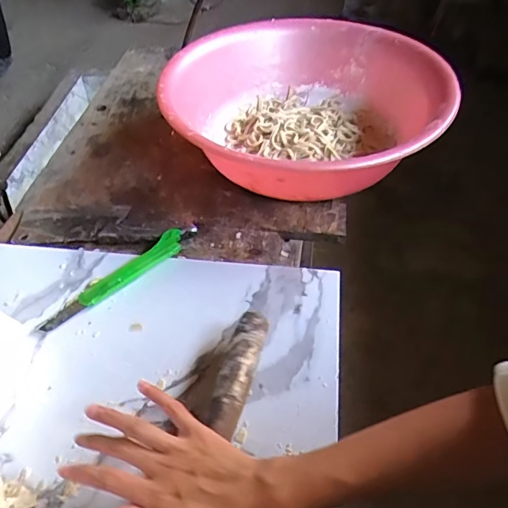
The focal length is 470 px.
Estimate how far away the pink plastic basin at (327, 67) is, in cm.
68.4
